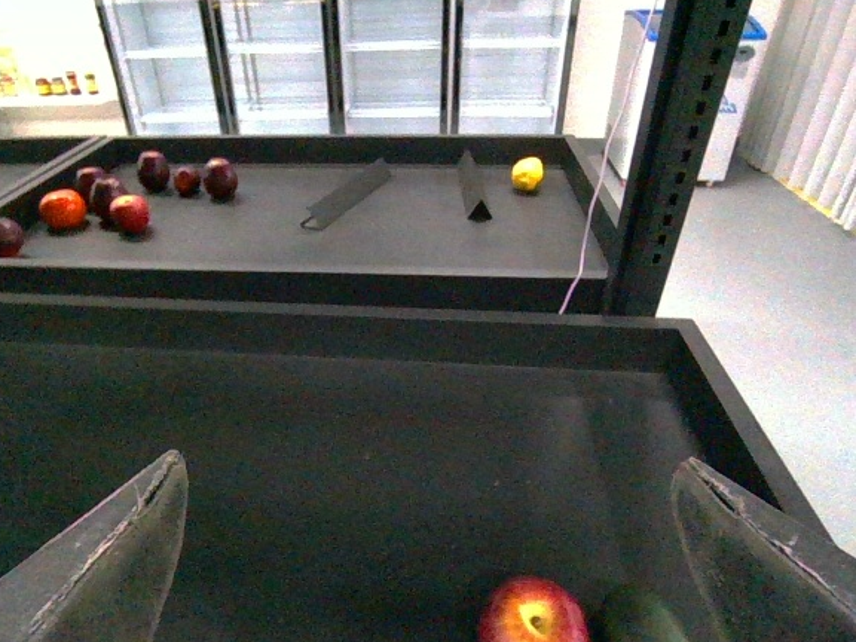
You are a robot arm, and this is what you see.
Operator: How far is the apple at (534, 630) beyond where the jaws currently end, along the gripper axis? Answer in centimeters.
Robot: 18.8
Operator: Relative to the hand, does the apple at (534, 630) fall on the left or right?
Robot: right
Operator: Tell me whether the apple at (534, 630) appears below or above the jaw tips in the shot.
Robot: below
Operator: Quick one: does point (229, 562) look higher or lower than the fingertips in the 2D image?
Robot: lower
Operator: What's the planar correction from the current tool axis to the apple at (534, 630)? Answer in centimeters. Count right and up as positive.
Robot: (10.2, -32.0)
